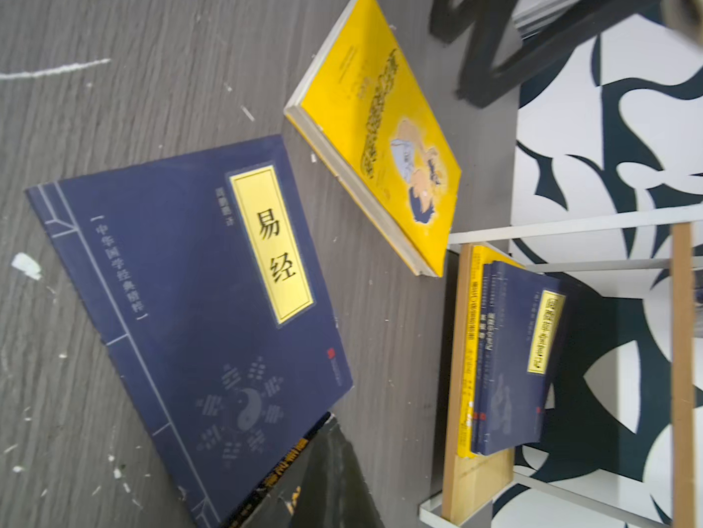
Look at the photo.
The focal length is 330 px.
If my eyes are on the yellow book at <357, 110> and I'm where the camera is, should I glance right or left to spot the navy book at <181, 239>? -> left
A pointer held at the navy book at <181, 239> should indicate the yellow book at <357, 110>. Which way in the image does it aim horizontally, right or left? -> right
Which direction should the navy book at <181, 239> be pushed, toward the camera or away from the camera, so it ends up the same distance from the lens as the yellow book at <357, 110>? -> away from the camera
